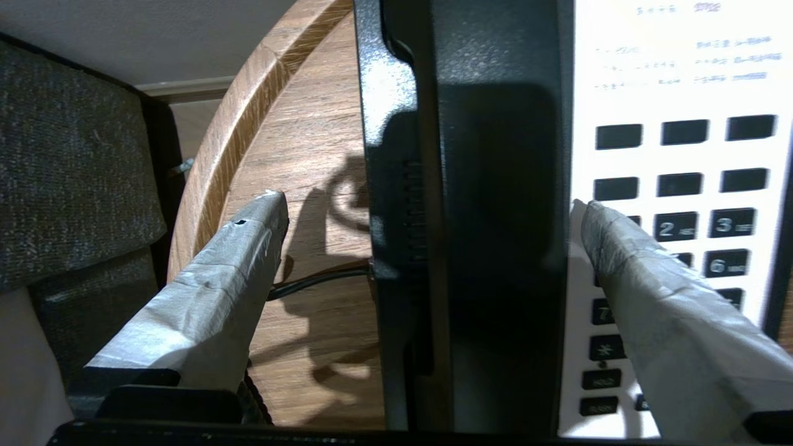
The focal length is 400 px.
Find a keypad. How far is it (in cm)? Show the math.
Position in the image: (731, 222)
Opposite edges: (710, 224), (753, 221)
Size in the image = sqrt((753 - 710)**2 + (224 - 221)**2) = 43 px
Real size ~ 1.5 cm
Distance = focal length * real size / size in the image = 400 * 1.5 / 43 = 14.0 cm
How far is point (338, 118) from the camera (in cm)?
17.7
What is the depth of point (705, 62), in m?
0.13
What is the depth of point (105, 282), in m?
0.55
